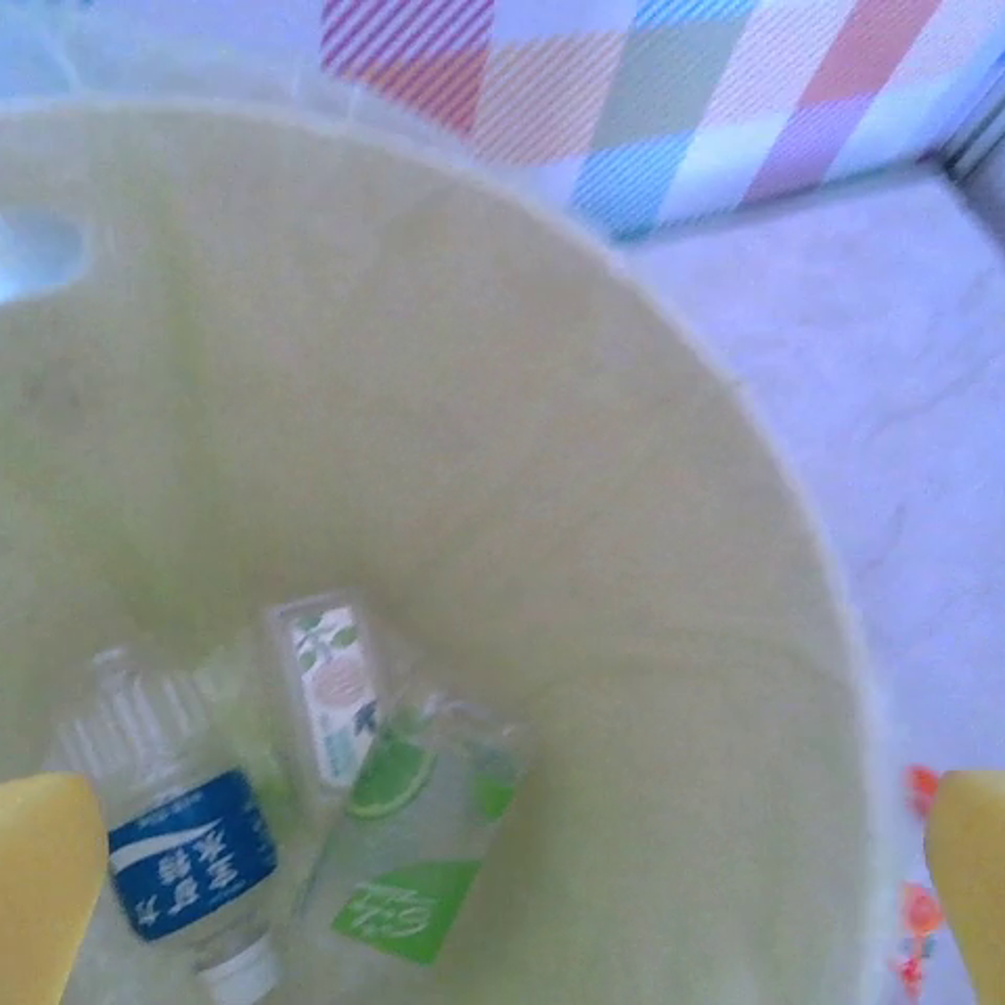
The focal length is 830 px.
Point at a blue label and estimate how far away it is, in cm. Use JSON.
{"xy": [181, 859], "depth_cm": 32.6}
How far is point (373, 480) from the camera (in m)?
0.284
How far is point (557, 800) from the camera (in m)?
0.286
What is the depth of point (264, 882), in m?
0.350
